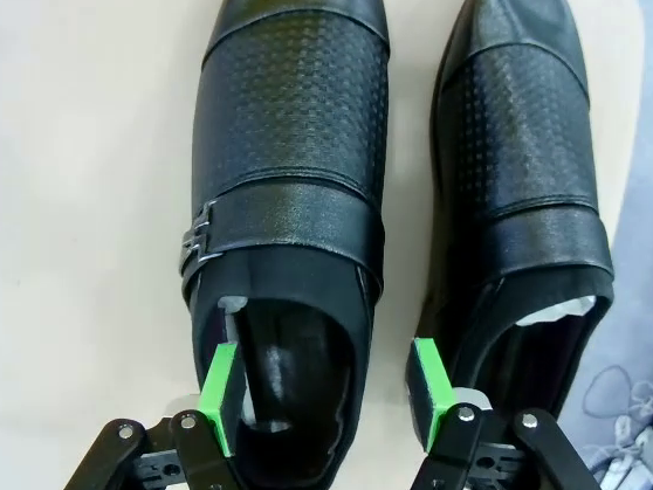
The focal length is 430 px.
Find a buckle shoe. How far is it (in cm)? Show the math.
Position in the image: (286, 125)
Edges: (192, 220), (383, 225)
Size in the image = sqrt((383 - 192)^2 + (225 - 220)^2) = 191 px
Physical size: about 6.9 cm
Depth = focal length * physical size / size in the image = 430 * 6.9 / 191 = 15.5 cm
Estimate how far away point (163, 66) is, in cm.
19.7
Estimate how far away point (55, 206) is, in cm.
21.3
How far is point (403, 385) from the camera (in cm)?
24.9
